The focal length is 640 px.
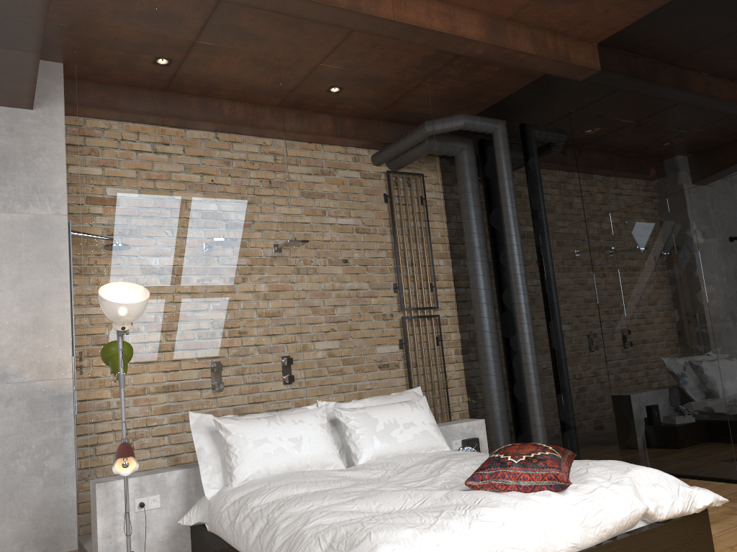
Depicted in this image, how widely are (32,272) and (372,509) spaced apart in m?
2.94

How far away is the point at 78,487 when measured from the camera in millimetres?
4572

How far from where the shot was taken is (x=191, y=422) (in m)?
3.80

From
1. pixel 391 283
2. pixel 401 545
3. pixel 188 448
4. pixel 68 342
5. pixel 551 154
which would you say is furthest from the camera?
pixel 551 154

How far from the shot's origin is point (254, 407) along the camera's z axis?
4.25 m

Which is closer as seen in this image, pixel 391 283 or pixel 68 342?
pixel 68 342

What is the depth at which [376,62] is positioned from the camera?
506cm

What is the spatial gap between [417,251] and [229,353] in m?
1.78

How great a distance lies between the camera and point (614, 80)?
4988 mm

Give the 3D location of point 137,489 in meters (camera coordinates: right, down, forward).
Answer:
(-1.31, 1.21, 3.61)

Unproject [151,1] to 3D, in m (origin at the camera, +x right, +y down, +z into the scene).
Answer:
(-1.35, -1.71, 3.98)

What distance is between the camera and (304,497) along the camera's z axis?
3.02 m

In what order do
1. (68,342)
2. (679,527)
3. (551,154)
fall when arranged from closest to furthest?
1. (679,527)
2. (68,342)
3. (551,154)

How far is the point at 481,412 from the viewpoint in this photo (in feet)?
20.8

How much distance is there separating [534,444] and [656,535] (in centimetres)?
67

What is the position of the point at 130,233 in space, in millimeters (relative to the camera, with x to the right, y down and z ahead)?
(-1503, -271, 4033)

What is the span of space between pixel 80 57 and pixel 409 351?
10.0 feet

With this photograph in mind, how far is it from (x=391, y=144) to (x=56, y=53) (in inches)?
99.8

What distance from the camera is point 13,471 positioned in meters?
4.03

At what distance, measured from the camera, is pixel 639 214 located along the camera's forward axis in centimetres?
481

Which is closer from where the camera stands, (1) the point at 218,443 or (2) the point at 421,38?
(1) the point at 218,443

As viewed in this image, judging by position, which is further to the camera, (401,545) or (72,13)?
(72,13)

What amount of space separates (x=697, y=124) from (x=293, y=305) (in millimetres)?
3083
